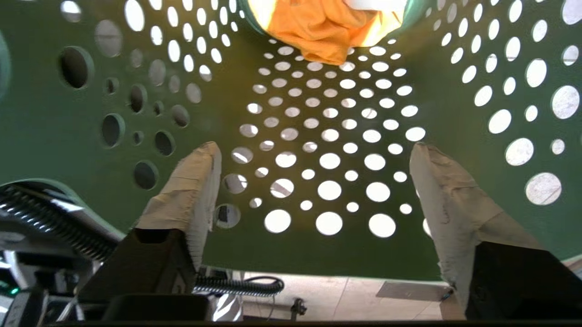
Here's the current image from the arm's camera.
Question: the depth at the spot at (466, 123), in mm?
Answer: 238 millimetres

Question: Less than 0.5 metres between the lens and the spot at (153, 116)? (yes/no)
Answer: yes

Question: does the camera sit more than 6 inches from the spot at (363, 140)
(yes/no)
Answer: yes

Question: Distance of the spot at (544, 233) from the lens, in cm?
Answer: 16.4 centimetres

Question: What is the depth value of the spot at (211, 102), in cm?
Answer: 26.0 centimetres

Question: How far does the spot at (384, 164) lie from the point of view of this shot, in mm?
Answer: 234 millimetres

